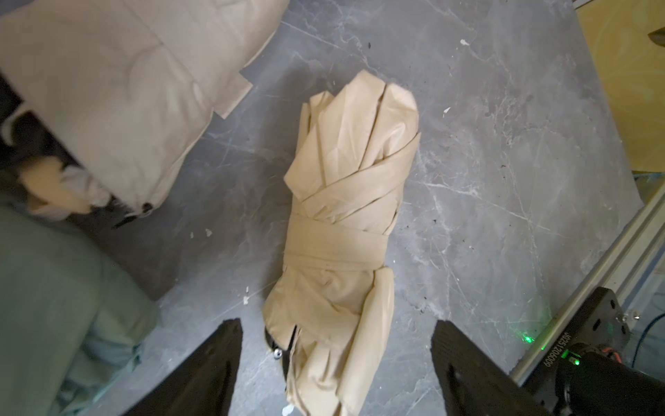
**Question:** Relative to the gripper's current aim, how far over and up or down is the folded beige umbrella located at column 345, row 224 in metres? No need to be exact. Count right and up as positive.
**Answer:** [0.01, 0.02]

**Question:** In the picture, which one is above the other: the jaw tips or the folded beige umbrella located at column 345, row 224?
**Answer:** the folded beige umbrella located at column 345, row 224

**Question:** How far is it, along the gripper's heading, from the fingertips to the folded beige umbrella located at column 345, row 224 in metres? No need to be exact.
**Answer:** 0.04

